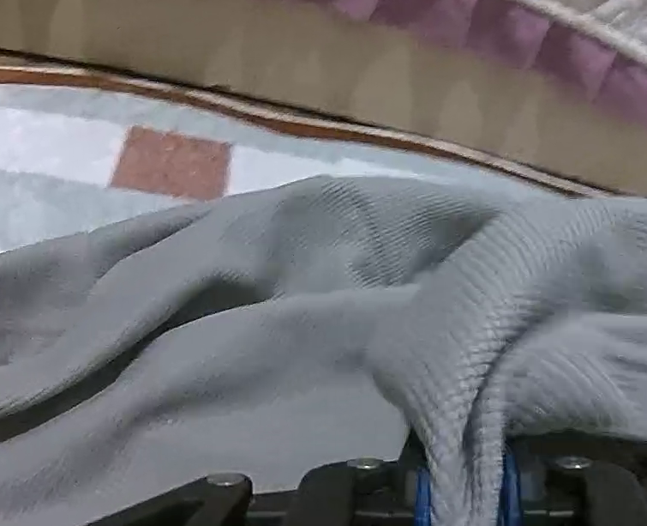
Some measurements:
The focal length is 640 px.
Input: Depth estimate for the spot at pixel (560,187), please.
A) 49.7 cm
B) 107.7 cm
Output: A)
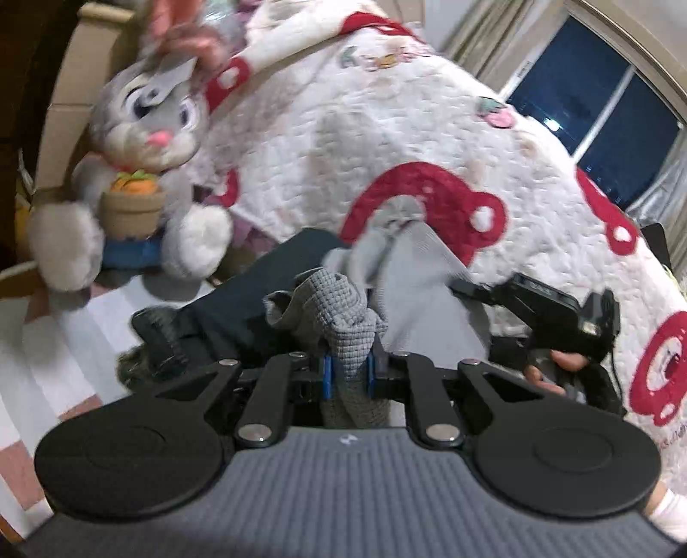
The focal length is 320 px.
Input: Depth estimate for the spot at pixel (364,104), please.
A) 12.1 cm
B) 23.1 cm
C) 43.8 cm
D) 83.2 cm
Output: C)
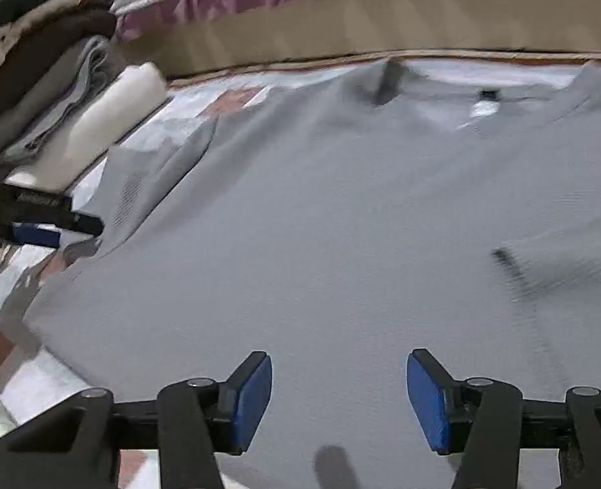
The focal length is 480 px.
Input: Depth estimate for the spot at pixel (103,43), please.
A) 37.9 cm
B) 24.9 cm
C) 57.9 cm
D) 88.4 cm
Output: C)
